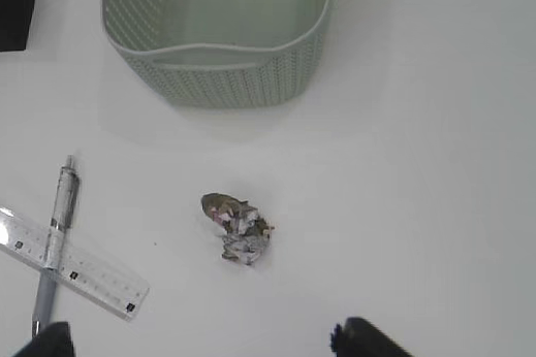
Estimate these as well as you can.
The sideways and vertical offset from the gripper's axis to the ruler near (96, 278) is 7.6 centimetres to the left and 11.9 centimetres down.
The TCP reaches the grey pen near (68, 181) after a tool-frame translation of 10.1 centimetres to the left, 6.0 centimetres down and 28.7 centimetres forward.
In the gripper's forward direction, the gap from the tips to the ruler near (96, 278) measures 23.4 centimetres.
